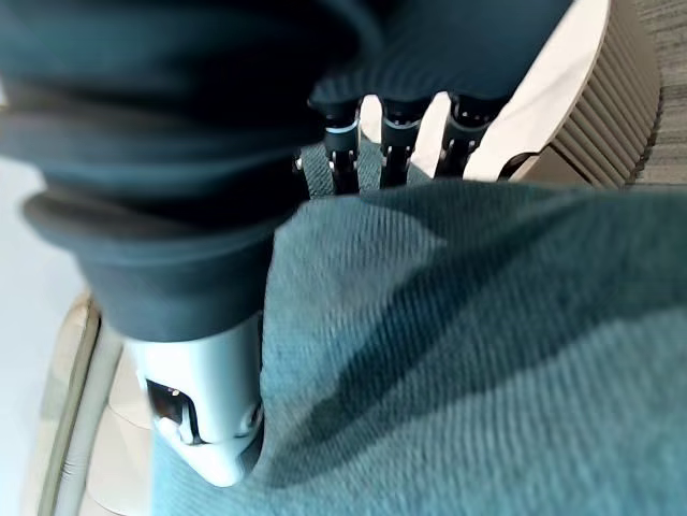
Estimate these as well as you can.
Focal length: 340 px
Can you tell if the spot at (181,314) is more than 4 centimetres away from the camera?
Yes
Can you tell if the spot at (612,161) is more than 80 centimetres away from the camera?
No
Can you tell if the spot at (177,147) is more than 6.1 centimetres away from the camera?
No
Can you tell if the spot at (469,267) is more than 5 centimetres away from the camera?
Yes
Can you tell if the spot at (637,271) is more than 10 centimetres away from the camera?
No
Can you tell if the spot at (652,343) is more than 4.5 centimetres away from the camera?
Yes
